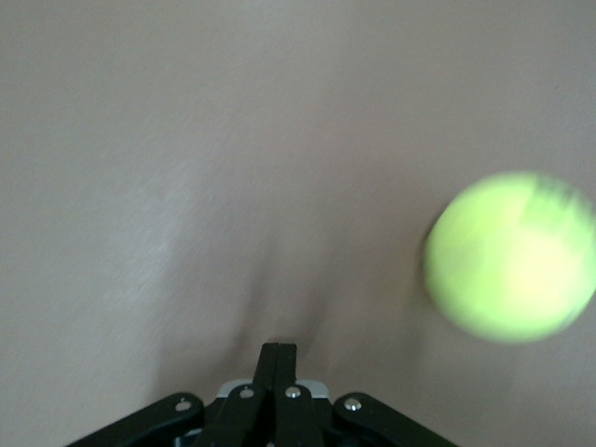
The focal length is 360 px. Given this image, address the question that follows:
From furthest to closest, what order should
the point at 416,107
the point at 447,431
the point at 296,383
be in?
the point at 416,107 → the point at 447,431 → the point at 296,383

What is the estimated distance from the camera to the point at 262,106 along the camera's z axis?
172mm

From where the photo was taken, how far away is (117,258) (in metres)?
0.152

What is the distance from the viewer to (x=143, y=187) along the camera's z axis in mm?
158

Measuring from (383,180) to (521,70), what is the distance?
0.107m

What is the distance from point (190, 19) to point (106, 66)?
46mm

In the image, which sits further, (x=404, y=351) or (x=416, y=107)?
(x=416, y=107)

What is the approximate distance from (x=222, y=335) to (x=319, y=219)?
6.7cm

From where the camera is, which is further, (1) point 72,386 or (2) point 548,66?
(2) point 548,66

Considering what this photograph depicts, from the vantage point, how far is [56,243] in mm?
149

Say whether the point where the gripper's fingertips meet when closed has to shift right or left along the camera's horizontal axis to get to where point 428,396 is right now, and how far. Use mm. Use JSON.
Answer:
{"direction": "right", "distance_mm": 69}

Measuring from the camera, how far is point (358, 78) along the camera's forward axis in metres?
0.182

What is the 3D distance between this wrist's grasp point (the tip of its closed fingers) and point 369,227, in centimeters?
7.6

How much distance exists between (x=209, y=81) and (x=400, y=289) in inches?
5.24

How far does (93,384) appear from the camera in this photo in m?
0.143

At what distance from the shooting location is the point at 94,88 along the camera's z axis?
0.161 m

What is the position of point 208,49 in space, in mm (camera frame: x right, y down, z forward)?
(-44, -85, 172)

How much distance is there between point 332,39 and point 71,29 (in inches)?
4.84

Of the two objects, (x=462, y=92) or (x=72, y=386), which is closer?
(x=72, y=386)

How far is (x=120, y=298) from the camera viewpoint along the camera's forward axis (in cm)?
15.0

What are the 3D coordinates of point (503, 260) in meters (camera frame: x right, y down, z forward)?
(0.089, 0.014, 0.158)

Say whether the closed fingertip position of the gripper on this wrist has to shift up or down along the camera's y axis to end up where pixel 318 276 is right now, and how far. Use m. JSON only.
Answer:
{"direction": "up", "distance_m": 0.040}

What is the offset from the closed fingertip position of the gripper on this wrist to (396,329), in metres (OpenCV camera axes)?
(0.054, -0.016, 0.001)

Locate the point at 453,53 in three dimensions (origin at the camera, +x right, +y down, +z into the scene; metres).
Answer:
(0.082, -0.094, 0.193)

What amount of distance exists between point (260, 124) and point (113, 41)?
77 mm

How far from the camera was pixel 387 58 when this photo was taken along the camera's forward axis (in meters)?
0.186

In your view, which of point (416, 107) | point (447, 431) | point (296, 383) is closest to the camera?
point (296, 383)
